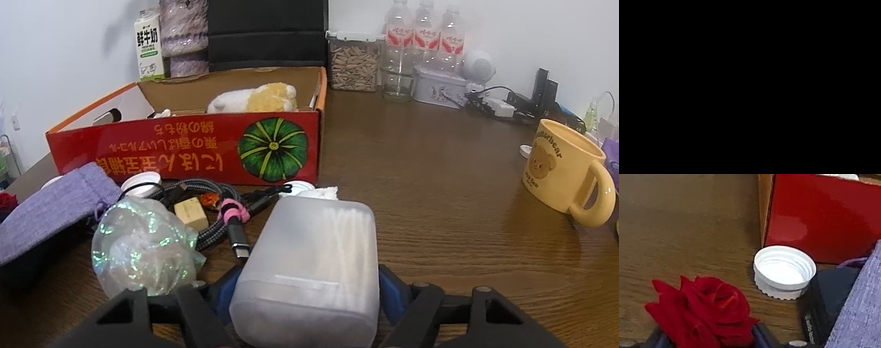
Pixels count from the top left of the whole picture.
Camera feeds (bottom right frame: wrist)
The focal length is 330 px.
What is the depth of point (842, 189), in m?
0.206
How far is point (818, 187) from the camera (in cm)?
20.7
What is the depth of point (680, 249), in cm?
24.8
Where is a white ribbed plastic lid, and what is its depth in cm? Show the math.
Location: (784, 273)
Opposite edges: (752, 262), (810, 282)
Size in pixels = √((810 - 752)² + (282 - 262)²) = 61 px
Physical size ≈ 3.9 cm
Depth = focal length × physical size / size in pixels = 330 × 3.9 / 61 = 21.1 cm
